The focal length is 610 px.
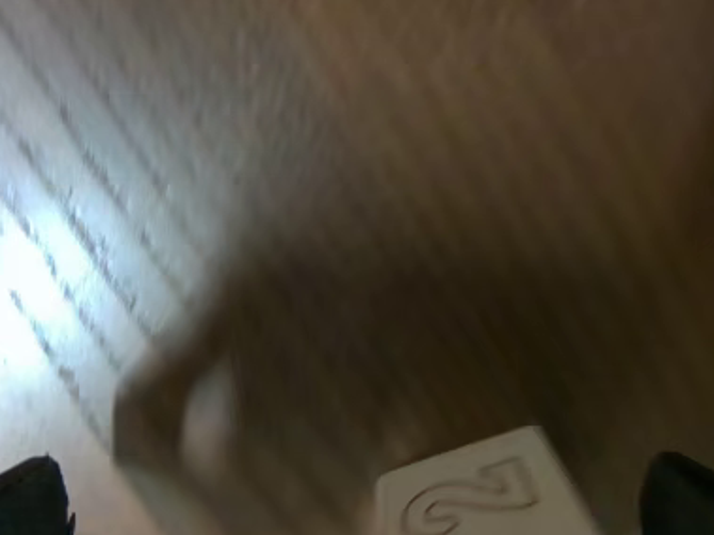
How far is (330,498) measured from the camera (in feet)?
0.36

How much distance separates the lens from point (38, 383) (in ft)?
0.34

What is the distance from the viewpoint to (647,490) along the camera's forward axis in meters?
0.09

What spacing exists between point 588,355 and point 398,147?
0.154ft

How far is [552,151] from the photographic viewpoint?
0.309ft

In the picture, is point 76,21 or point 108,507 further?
point 108,507

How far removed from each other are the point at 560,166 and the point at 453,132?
1.7 cm

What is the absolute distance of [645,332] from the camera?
10.1cm

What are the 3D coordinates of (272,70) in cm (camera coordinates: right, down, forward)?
(-1.3, -2.9, 9.1)

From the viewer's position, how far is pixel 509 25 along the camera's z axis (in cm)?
9.0

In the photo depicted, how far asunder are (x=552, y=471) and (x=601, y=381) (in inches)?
0.77

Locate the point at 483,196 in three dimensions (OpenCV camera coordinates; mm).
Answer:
(20, -11, 96)

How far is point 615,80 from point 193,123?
0.208 ft

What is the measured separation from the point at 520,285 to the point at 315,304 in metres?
0.03

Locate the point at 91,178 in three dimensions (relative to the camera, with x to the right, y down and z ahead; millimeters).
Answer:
(-42, -14, 95)

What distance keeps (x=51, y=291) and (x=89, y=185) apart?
19mm

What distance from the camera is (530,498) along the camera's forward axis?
8.9 cm

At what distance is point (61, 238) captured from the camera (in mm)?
97

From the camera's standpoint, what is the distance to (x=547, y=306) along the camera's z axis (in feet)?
0.33
